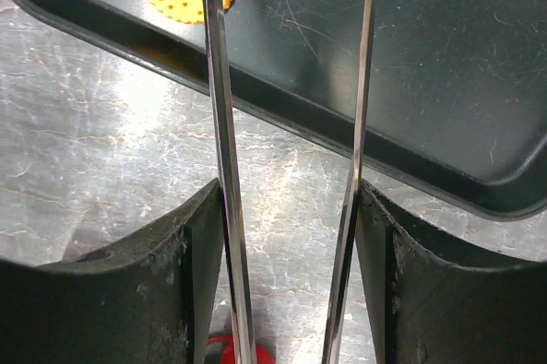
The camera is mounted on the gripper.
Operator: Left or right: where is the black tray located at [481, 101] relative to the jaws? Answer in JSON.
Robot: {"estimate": "right"}
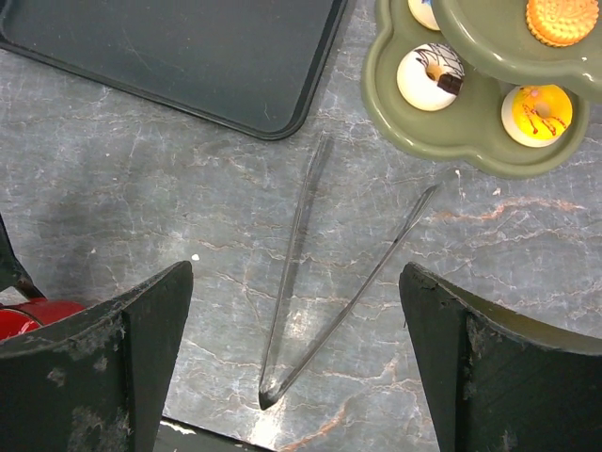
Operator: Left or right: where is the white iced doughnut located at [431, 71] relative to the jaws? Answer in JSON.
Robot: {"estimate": "right"}
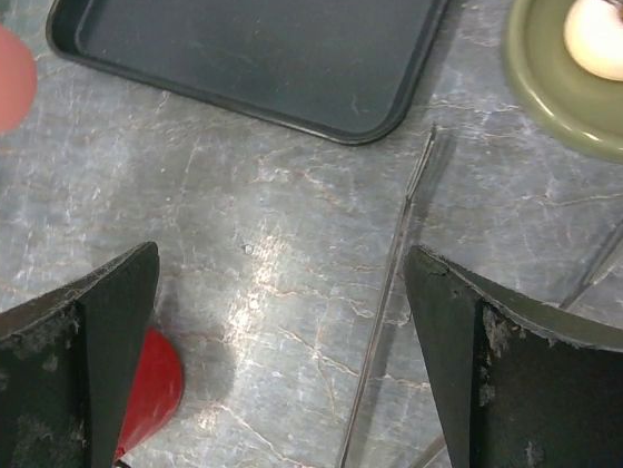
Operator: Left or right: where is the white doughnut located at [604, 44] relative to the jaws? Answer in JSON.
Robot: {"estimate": "right"}
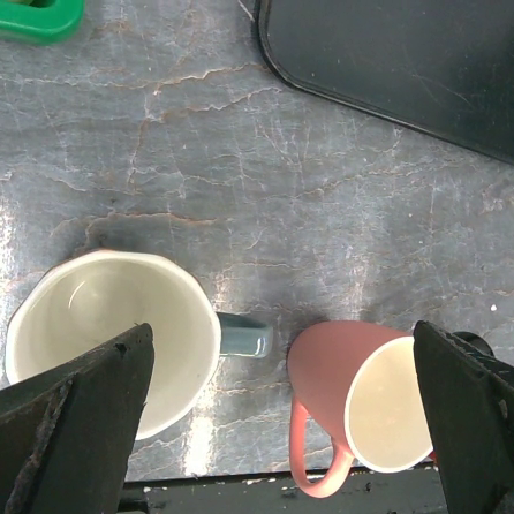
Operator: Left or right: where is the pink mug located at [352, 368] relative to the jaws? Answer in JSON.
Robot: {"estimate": "right"}
